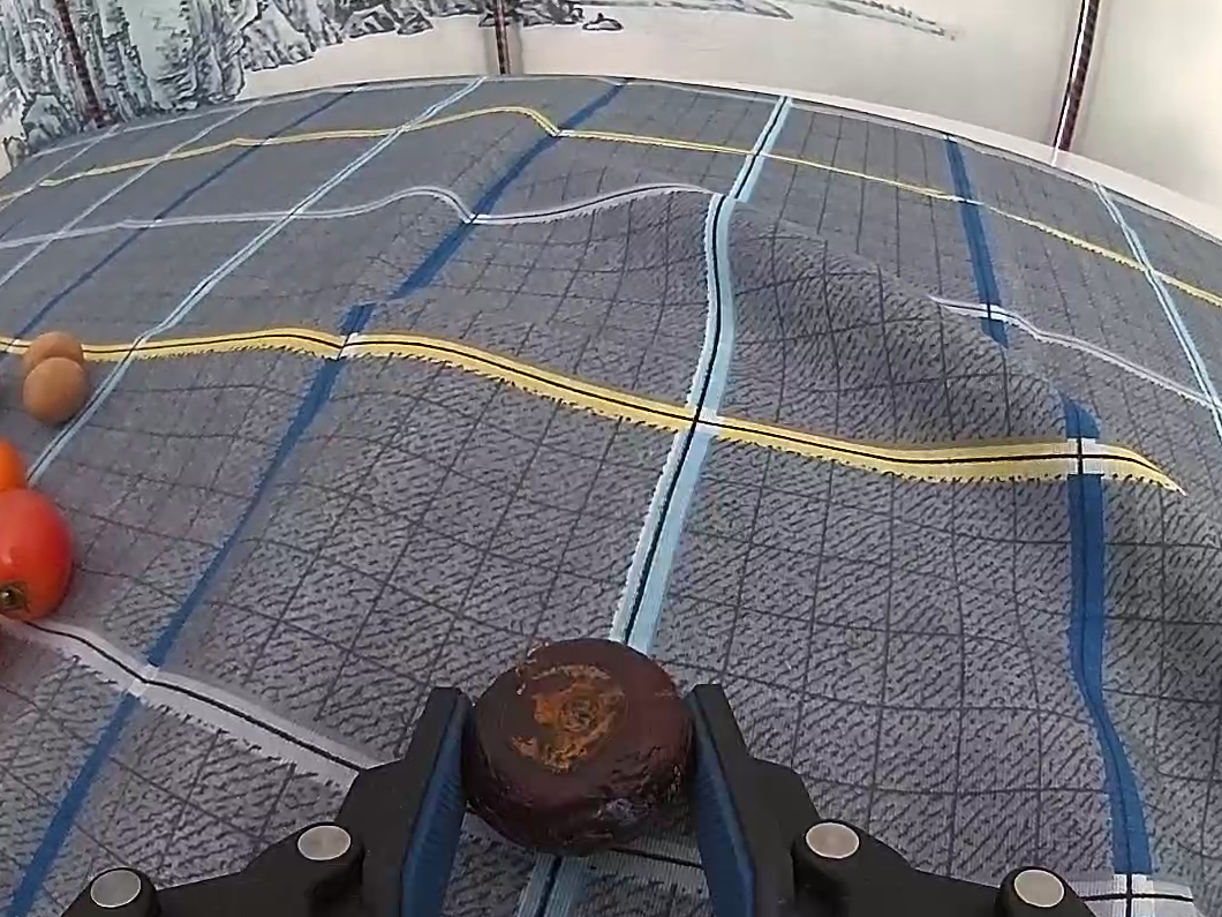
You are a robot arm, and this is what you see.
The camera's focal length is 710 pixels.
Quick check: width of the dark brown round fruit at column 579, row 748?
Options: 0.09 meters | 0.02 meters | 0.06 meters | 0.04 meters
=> 0.04 meters
